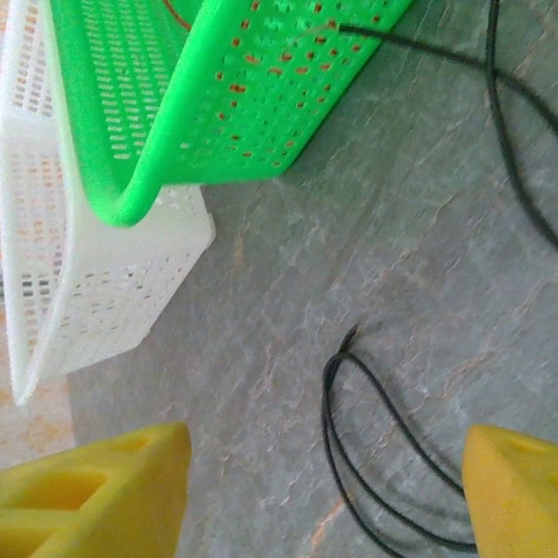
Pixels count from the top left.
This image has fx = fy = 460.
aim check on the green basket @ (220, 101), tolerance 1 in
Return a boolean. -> False
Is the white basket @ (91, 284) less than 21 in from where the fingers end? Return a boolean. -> True
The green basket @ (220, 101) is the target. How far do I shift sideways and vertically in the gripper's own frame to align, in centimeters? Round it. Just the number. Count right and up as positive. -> [-4, 6]
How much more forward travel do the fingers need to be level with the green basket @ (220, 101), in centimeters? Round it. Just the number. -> 11
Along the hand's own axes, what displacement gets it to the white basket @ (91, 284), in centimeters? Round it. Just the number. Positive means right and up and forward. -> [-14, -5, 17]
